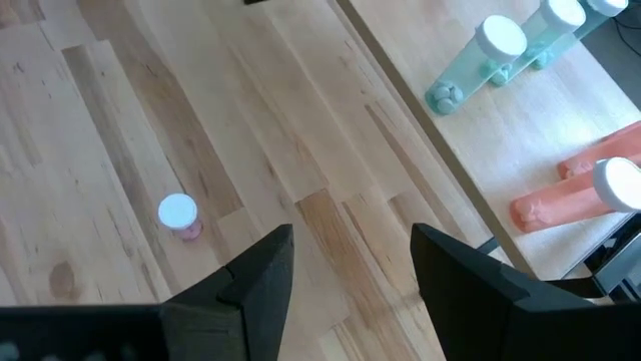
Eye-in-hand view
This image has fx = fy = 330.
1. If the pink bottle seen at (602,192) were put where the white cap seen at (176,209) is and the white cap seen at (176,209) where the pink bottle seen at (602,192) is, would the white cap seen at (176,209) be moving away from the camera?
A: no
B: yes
A
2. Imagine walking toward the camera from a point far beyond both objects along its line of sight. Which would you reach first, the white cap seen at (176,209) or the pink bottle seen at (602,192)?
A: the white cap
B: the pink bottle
A
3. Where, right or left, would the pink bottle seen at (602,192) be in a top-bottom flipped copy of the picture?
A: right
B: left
A
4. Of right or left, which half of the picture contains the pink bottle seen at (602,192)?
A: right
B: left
A
